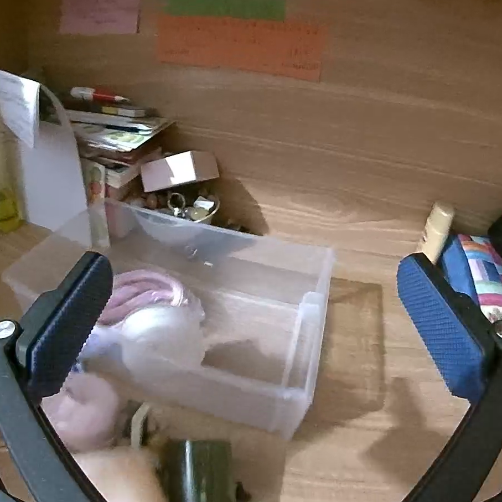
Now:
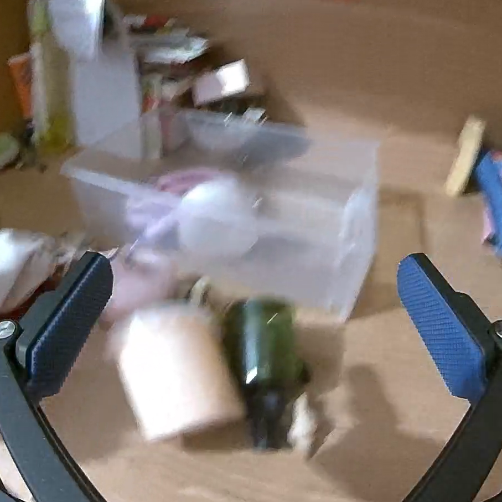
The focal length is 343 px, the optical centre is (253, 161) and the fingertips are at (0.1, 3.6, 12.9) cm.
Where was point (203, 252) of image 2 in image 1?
[147, 370]
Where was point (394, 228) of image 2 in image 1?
[350, 327]
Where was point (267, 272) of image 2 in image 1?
[212, 392]
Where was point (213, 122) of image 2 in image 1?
[162, 216]
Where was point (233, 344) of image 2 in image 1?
[170, 478]
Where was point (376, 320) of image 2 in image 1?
[321, 437]
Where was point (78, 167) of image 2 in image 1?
[20, 282]
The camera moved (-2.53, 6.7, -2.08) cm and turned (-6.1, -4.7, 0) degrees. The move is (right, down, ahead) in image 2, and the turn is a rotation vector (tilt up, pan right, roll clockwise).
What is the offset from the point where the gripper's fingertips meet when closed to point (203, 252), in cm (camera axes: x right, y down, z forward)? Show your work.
Same point in image 1: (147, 370)
Lens distortion: too large to triangulate
Estimated depth ≈ 25.3 cm
Right of the camera ≈ -3.7 cm
Down from the camera ≈ 6.9 cm
From the fingertips = (right, down, depth) - fingertips = (-3.7, 6.9, 25.3) - (0.1, 3.6, 12.9) = (-3.8, 3.3, 12.4) cm
Between the fingers? no
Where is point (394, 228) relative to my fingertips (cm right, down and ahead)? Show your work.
Same point in image 1: (350, 327)
Lens distortion: too large to triangulate
Estimated depth ≈ 33.5 cm
Right of the camera ≈ 15.0 cm
Down from the camera ≈ 7.0 cm
From the fingertips = (right, down, depth) - fingertips = (15.0, 7.0, 33.5) - (0.1, 3.6, 12.9) = (14.9, 3.4, 20.6) cm
Between the fingers? no
